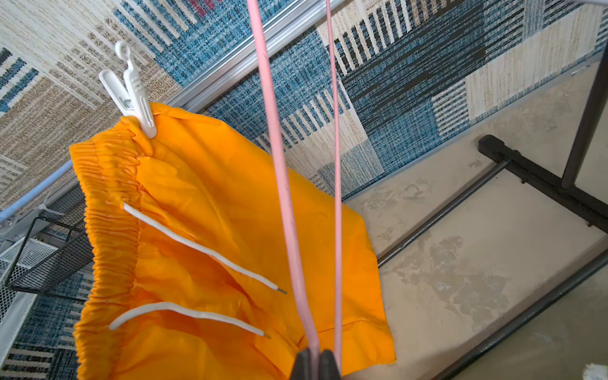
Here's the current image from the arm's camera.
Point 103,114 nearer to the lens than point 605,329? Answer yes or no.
No.

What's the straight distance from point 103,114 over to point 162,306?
Roughly 14.0 inches.

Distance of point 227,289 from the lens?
Roughly 10.0 inches.

